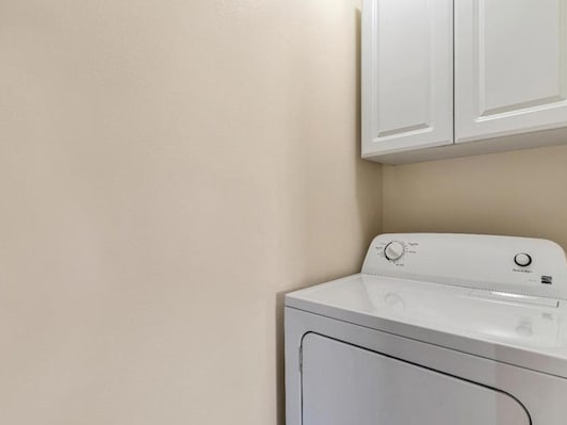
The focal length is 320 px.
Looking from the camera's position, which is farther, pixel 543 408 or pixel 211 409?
pixel 211 409

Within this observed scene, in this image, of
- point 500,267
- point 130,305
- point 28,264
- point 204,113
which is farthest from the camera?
point 500,267

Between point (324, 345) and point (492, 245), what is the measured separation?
744 mm

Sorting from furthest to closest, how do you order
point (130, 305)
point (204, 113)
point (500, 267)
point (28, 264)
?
point (500, 267)
point (204, 113)
point (130, 305)
point (28, 264)

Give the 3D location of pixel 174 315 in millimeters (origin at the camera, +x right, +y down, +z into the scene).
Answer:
(-290, 274, 857)

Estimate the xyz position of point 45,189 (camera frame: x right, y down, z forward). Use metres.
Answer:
(-0.48, -0.05, 0.66)

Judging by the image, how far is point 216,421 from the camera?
943 mm

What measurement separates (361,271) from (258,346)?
64 centimetres

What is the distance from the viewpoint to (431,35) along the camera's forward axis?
1.22 meters

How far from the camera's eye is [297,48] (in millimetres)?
1212

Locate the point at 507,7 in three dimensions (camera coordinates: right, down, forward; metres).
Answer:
(0.73, -0.67, 1.06)

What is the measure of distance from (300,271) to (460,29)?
105 cm

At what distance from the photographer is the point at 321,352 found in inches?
38.5

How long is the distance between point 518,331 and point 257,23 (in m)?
1.14

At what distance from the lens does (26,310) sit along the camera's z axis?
2.08 ft

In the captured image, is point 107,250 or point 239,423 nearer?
point 107,250

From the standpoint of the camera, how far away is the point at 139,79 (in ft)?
2.59

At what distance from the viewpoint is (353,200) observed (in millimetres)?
1503

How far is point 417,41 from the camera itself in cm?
126

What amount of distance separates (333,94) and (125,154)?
925 millimetres

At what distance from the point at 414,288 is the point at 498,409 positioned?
55 cm

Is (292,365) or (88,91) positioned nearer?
(88,91)

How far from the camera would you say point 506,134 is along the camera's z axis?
3.56ft
